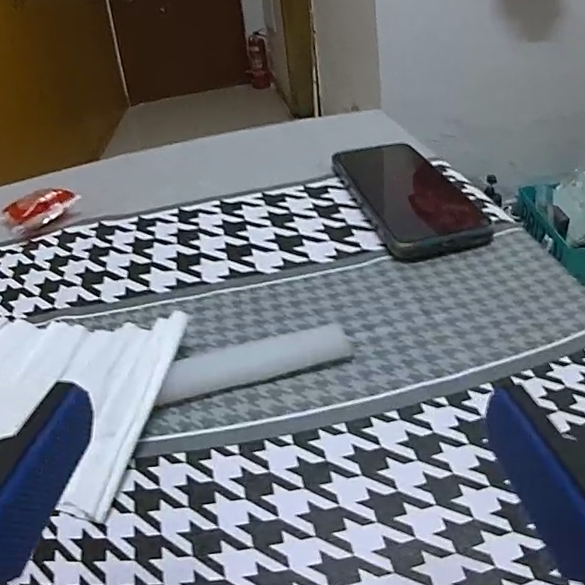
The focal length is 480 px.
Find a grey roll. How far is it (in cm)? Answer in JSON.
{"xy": [260, 362], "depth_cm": 23.2}
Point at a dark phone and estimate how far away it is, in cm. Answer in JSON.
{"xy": [412, 199], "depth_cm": 34.3}
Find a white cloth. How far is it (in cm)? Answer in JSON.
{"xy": [112, 381], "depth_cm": 23.2}
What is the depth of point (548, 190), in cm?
145.8
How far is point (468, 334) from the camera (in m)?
0.24
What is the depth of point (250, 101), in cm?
333.0
